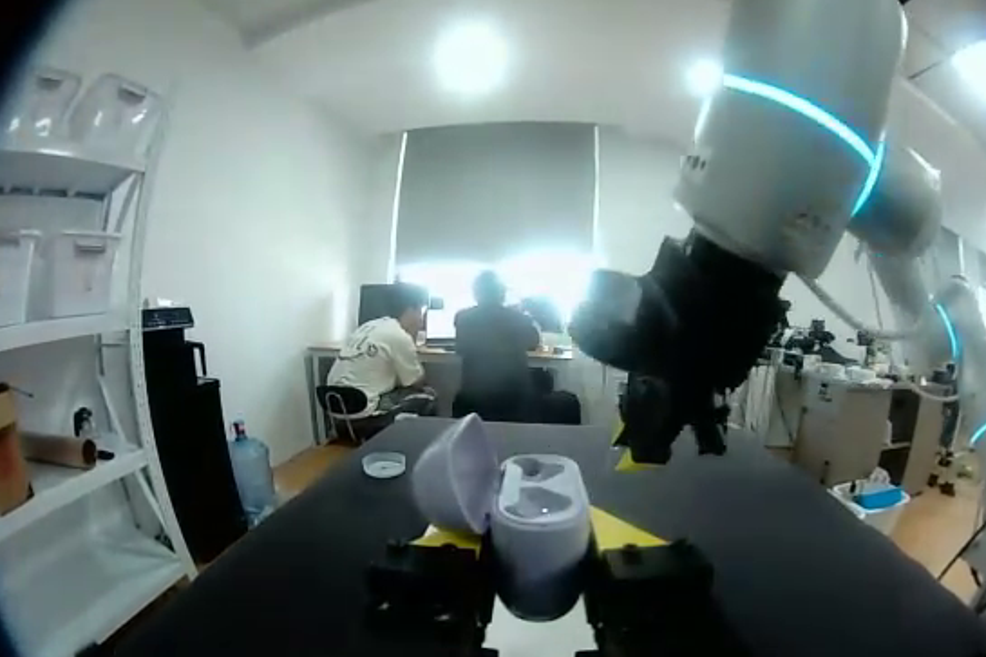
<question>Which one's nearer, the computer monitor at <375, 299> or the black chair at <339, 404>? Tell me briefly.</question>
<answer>The black chair, I think.</answer>
